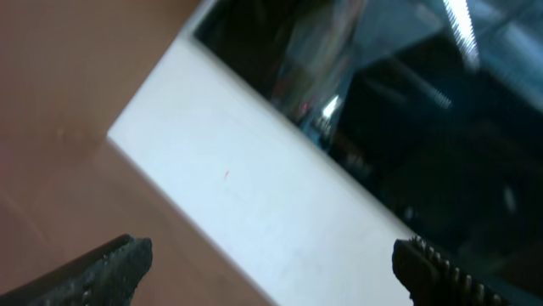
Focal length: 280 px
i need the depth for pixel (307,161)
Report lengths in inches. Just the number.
28.0
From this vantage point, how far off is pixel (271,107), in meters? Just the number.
0.759
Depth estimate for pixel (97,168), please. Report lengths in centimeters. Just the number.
66.6
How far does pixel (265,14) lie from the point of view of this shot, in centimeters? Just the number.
77.6
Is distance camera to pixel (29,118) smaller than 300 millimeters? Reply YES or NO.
NO
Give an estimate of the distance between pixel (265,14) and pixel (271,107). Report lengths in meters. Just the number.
0.269
